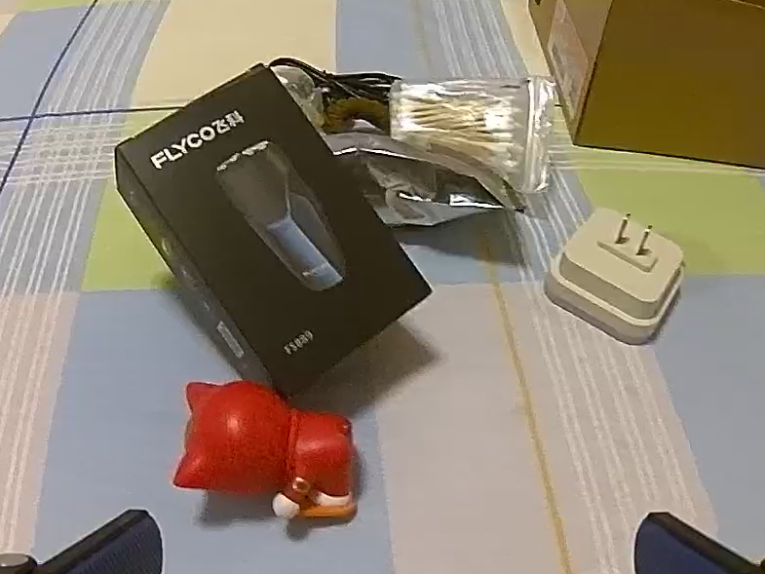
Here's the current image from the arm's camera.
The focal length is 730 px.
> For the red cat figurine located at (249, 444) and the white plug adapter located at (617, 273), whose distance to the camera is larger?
The white plug adapter.
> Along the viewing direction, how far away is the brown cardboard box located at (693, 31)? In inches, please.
Approximately 16 in.
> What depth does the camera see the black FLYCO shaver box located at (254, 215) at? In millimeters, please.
Approximately 292 mm.
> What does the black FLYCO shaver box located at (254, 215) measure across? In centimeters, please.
Approximately 9 cm.
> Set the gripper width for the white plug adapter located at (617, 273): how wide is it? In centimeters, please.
Approximately 6 cm.
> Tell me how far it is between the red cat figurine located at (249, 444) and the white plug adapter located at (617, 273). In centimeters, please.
Approximately 20 cm.
